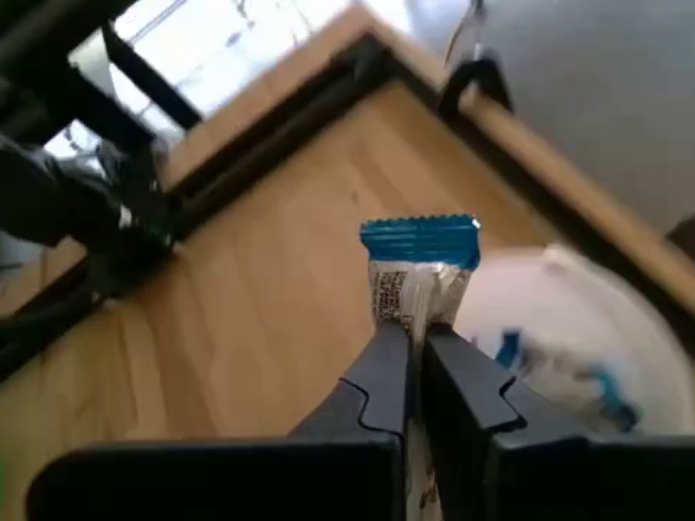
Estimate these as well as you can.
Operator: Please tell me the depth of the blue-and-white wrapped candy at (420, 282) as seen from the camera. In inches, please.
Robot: 3.9 inches
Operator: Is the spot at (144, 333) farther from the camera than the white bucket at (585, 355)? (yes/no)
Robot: Yes
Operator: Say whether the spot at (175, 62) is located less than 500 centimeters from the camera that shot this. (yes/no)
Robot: Yes
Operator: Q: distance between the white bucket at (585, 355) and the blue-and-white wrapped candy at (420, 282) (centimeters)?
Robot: 20.4 centimeters
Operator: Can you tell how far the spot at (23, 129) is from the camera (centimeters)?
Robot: 84.9 centimeters
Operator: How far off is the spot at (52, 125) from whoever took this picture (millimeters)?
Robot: 863 millimeters
